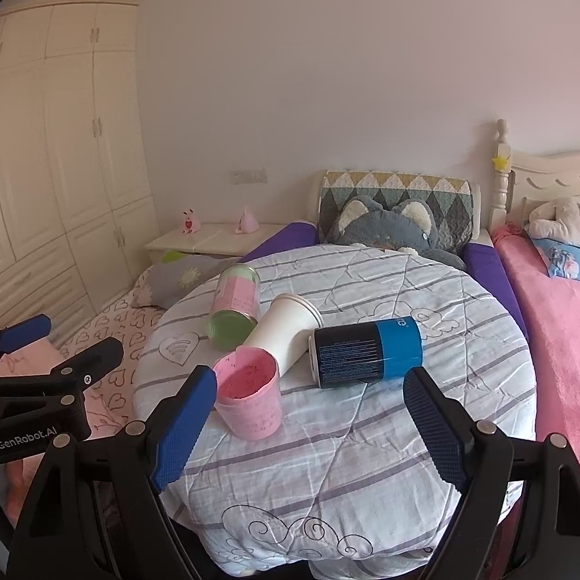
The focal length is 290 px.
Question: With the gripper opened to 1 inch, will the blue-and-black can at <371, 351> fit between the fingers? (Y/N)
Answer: N

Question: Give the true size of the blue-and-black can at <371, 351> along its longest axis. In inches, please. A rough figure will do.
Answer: About 4 inches

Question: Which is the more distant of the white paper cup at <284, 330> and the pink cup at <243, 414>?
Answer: The white paper cup

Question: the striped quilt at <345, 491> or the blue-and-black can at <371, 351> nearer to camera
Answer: The striped quilt

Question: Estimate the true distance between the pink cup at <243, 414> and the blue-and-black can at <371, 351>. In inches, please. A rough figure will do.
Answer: About 5 inches

